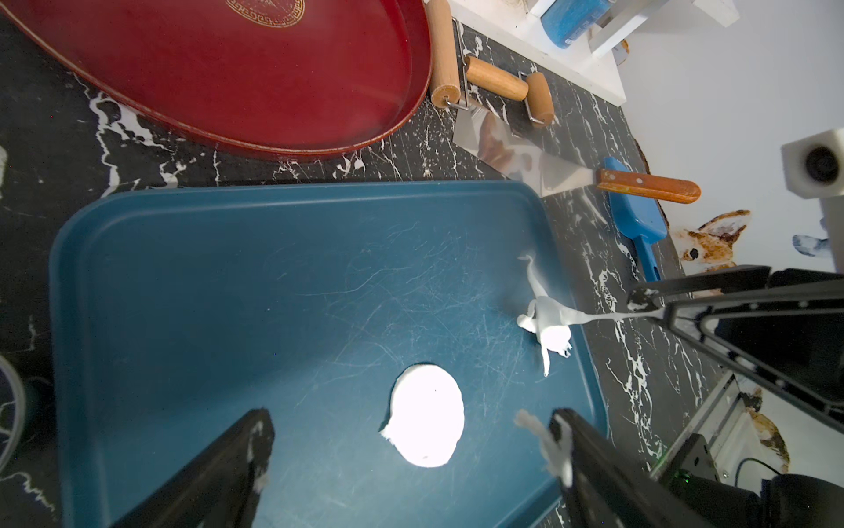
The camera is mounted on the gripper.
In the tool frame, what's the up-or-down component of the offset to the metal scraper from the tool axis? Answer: Estimate: 3.5 centimeters up.
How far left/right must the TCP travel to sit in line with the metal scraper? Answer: Roughly 12.3 centimeters to the right for the metal scraper.
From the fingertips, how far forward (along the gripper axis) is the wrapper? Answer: Around 7.7 centimeters to go.
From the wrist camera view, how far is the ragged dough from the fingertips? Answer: It's 22.1 centimeters.
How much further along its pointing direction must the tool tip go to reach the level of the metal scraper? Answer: Around 30.5 centimeters to go.
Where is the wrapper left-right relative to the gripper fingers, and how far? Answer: About 1.0 centimeters to the right, I think.
